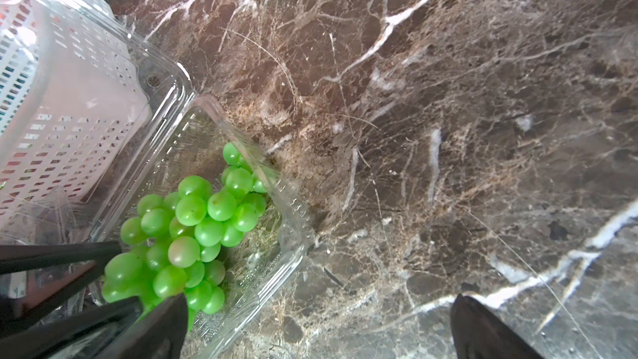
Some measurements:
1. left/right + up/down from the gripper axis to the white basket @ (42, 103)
20.4 cm left and 3.2 cm up
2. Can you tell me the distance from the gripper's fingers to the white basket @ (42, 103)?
24.3 cm
